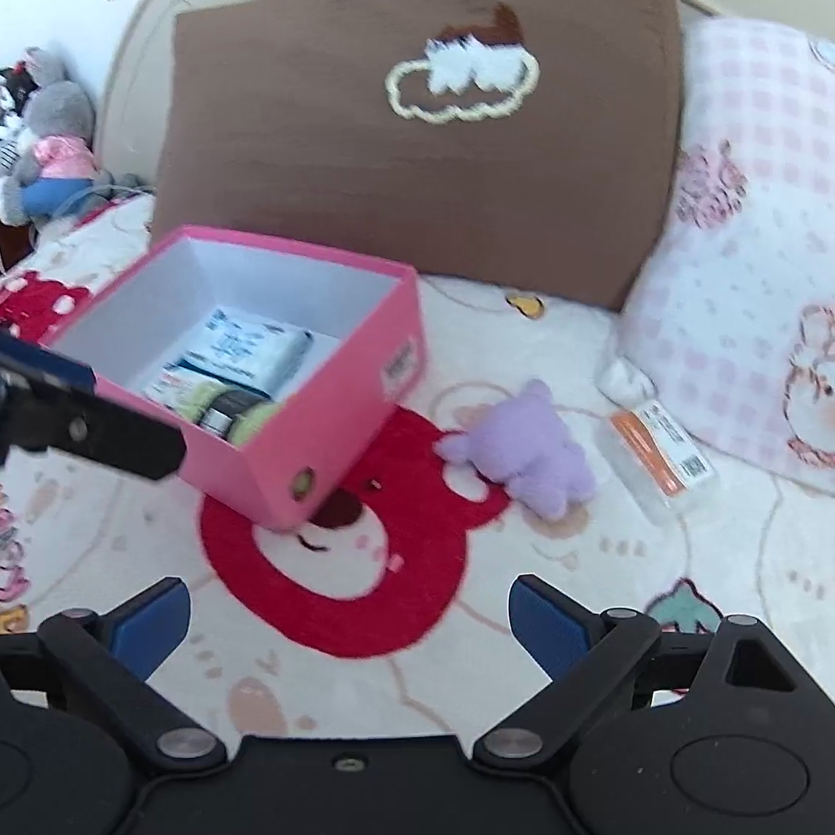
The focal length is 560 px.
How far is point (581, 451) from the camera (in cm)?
33.4
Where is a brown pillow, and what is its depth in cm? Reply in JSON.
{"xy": [311, 125], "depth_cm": 43.4}
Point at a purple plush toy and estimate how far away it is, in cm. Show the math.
Location: (521, 443)
Edges: (487, 412), (557, 519)
Size in pixels = √((557 - 487)² + (519 - 412)²) = 128 px
Real size ≈ 8.0 cm
Depth = focal length · real size / size in pixels = 560 · 8.0 / 128 = 35.0 cm
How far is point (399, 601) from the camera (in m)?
0.310
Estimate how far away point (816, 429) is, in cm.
27.3
